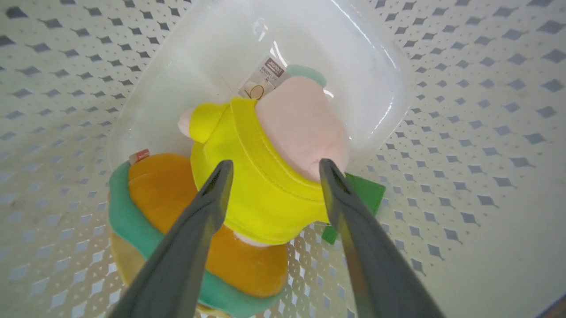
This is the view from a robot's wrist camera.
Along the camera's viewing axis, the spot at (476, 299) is 9 cm out.
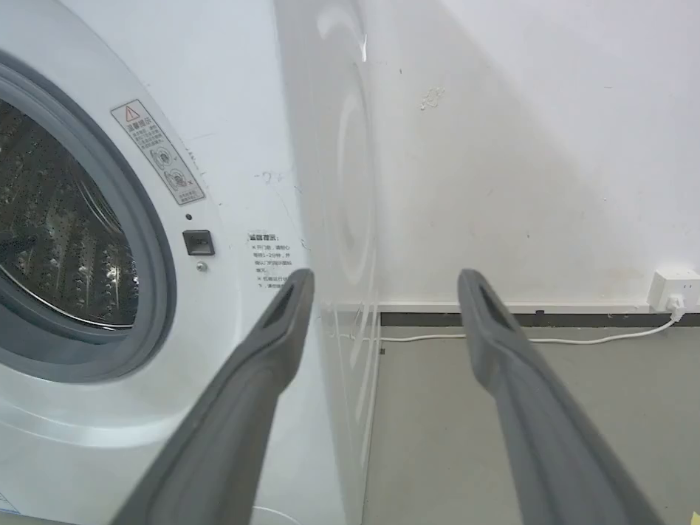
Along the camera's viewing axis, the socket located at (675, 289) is 75 cm out.
